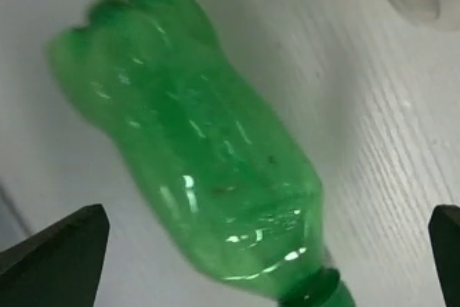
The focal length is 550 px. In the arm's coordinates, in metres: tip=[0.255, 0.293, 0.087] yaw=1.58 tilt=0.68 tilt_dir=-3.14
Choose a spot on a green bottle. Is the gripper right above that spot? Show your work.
Green bottle: pixel (218, 168)
Where the gripper would land: (266, 174)
Gap right in the image: about -0.018 m
Gap up in the image: about 0.003 m
Image right, in the arm's axes = (cos(yaw), sin(yaw)) = (cos(1.58), sin(1.58)) = (-0.009, 1.000)
Image up, in the arm's axes = (-sin(yaw), cos(yaw)) = (-1.000, -0.009)
Move = gap right * image right + gap up * image up = -0.018 * (-0.009, 1.000) + 0.003 * (-1.000, -0.009) = (-0.003, -0.018) m
Target = tip + move = (0.255, 0.293) + (-0.003, -0.018) = (0.252, 0.275) m
Distance to move = sqrt((-0.003)^2 + (-0.018)^2) = 0.018 m
Lined up (within 0.02 m)? 0.018 < 0.02, so yes
